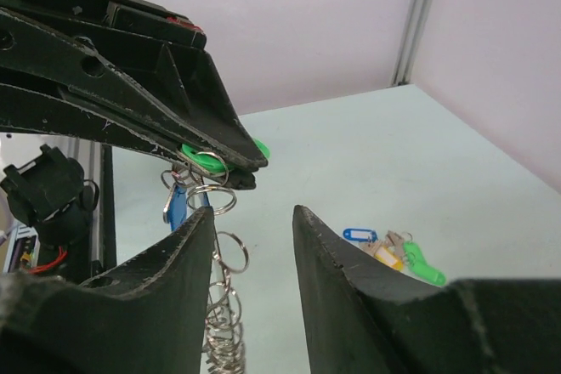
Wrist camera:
Is the separation between the green tag at pixel x=201, y=157 and the tool tip below 0.6 inches? (yes/no)
Not visible? Then just say 'missing'.
No.
